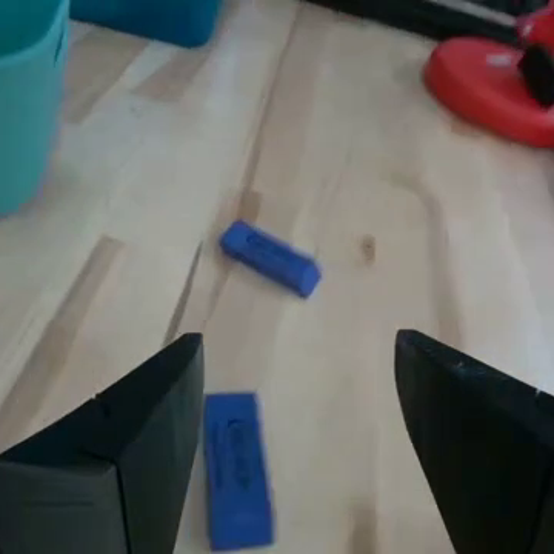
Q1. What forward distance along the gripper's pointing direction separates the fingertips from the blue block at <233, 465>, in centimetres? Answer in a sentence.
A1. Looking down the gripper's axis, the fingertips are behind the blue block at <233, 465> by 3.5 cm.

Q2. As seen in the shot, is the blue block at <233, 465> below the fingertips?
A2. Yes.

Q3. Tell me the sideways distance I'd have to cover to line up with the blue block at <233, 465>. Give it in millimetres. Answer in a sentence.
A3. The side-to-side move that centers the gripper on the blue block at <233, 465> is 20 mm left.

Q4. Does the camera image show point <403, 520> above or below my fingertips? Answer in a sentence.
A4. In the camera image, point <403, 520> is below the fingertips.

